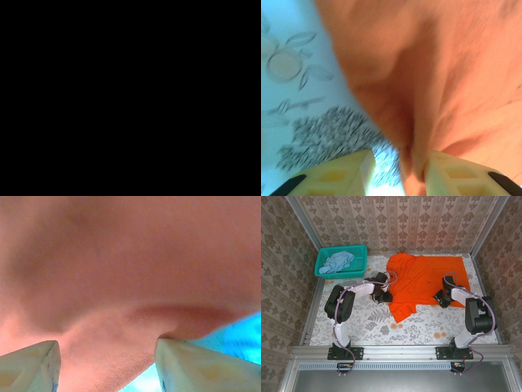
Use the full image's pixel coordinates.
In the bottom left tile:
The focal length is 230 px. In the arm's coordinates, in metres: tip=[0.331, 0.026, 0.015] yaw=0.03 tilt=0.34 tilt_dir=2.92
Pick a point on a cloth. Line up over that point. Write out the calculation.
Cloth: at (93, 207)
Spot straight below the gripper: (113, 340)
Error right in the picture ~ -0.009 m
Error up in the picture ~ 0.054 m
Picture right, in the arm's axes = (cos(yaw), sin(yaw)) = (cos(0.03), sin(0.03)) = (1.000, 0.030)
Picture up, in the arm's axes = (-sin(yaw), cos(yaw)) = (-0.030, 1.000)
Move = error right * picture right + error up * picture up = -0.009 * (1.000, 0.030) + 0.054 * (-0.030, 1.000) = (-0.011, 0.054) m
Target = tip + move = (0.331, 0.026) + (-0.011, 0.054) = (0.320, 0.080) m
Length of the move = sqrt((-0.011)**2 + 0.054**2) = 0.055 m
Already lined up (within 0.02 m)? 0.055 >= 0.02, so no
